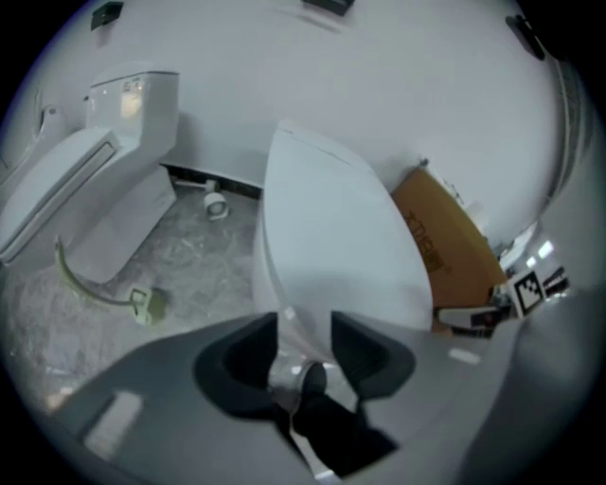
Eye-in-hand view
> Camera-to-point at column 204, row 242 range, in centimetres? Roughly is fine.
57 centimetres
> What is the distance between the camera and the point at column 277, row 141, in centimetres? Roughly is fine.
29 centimetres
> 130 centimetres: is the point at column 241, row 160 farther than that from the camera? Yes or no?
No
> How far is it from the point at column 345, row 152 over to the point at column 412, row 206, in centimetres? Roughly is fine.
48 centimetres
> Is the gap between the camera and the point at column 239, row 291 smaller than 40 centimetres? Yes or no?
No
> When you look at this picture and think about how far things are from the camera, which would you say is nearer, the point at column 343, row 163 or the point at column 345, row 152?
The point at column 343, row 163
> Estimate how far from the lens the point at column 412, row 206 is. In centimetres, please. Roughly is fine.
65 centimetres
